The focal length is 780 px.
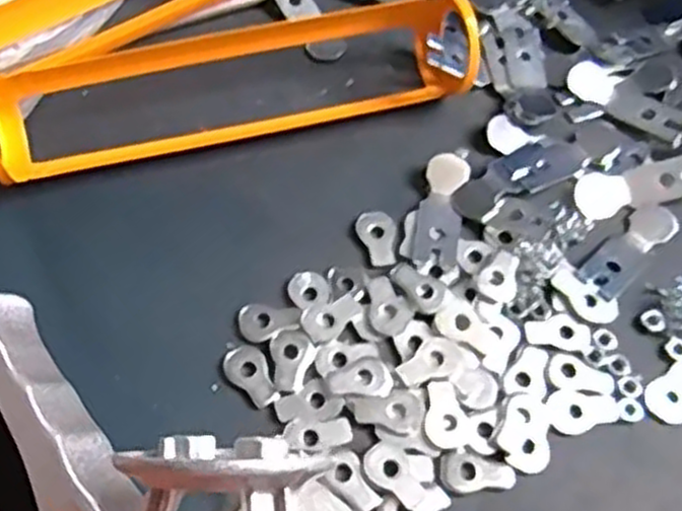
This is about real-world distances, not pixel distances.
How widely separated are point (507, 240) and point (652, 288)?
6.8 cm

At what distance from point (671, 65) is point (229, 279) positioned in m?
0.27

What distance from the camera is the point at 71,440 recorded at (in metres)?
0.19

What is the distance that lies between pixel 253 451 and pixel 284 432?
1.6cm

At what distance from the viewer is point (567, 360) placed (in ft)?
1.18

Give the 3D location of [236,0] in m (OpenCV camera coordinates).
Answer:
(-0.059, -0.145, 0.437)

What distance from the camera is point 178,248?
0.37 metres

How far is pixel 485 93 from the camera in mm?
424

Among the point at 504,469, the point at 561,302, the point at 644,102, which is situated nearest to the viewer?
the point at 504,469

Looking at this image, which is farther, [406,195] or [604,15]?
[604,15]

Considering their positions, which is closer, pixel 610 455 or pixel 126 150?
pixel 610 455

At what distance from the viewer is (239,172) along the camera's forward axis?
1.281 ft

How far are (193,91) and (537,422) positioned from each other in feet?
0.77

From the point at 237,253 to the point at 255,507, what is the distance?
9.23 inches

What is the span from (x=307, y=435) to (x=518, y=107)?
0.21 meters

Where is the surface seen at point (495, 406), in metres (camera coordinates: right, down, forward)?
(0.065, 0.064, 0.345)

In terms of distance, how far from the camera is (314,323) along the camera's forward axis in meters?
0.35

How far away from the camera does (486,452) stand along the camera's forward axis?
33.7 cm

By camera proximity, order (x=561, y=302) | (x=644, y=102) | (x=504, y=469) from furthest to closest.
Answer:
(x=644, y=102), (x=561, y=302), (x=504, y=469)

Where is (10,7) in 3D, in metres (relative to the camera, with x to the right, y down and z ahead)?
(-0.178, -0.134, 0.404)

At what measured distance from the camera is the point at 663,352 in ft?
1.20

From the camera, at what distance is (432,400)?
0.34 meters

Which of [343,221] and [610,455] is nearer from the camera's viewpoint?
[610,455]
